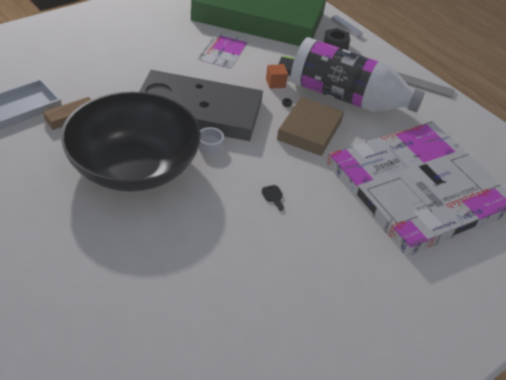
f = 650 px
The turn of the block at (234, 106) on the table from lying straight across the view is 11°.
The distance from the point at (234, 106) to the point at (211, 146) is 0.081 metres.
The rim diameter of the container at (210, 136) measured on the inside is 0.029 metres.
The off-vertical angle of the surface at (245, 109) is 90°.
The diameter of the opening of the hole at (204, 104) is 0.014 metres.
